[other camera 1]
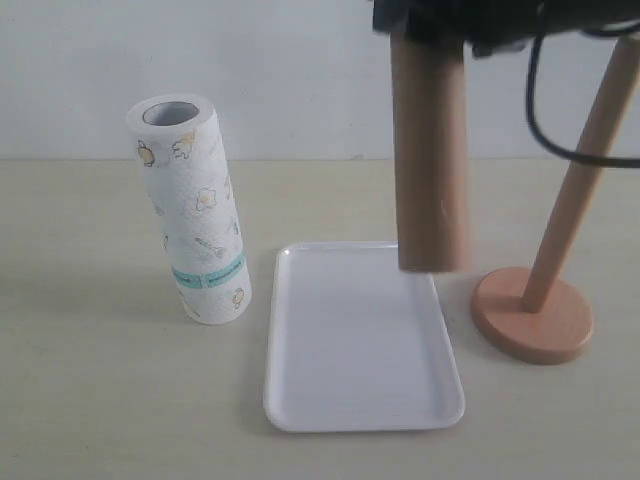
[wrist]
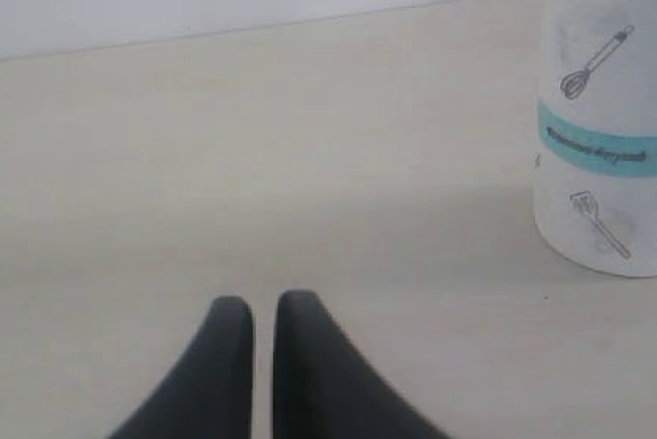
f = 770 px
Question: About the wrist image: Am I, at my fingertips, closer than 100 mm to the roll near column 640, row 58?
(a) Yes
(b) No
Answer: (b)

